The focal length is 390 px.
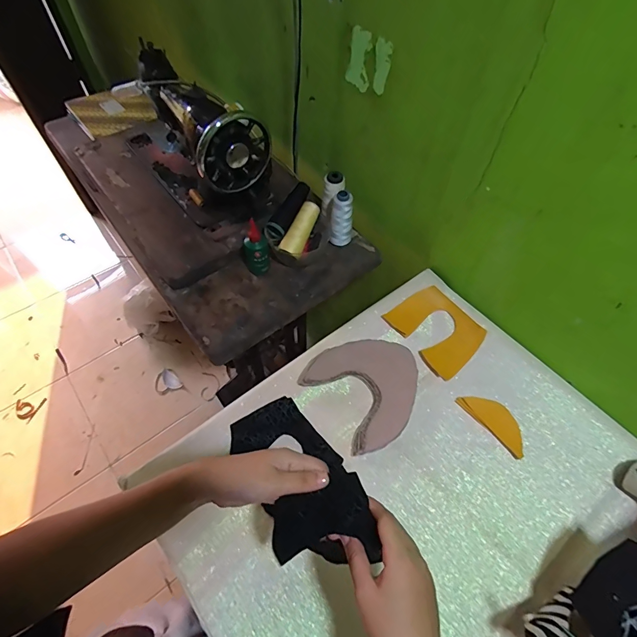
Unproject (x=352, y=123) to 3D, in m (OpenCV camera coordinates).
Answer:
(0.063, -0.361, 0.715)

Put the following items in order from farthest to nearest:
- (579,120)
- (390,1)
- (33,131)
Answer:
(33,131) > (390,1) > (579,120)

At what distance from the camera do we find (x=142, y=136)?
36.09 inches

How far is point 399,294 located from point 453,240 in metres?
0.128

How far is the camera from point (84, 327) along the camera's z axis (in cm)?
149.7

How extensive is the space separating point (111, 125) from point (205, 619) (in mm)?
1018

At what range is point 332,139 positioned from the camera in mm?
789

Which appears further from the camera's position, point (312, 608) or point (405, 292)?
point (405, 292)

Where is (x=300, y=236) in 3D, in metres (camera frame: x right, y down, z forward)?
(-0.033, -0.151, 0.714)

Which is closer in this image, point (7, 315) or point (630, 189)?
point (630, 189)

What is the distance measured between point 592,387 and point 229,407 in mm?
548

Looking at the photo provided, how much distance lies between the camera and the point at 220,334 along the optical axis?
661 mm

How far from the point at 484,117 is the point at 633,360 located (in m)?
0.373

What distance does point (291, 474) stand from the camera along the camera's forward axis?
1.182ft

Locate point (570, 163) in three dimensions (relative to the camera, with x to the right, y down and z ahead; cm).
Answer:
(29.4, -18.1, 45.1)

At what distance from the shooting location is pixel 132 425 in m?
1.294

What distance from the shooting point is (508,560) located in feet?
1.588

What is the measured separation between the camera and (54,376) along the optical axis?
1.375 metres

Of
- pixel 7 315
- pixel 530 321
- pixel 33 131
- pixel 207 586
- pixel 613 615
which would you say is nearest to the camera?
pixel 613 615

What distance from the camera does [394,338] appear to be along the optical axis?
2.149ft

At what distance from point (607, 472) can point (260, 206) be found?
749 mm

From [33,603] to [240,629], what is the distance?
0.237 metres

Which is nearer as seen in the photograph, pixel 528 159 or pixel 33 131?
pixel 528 159
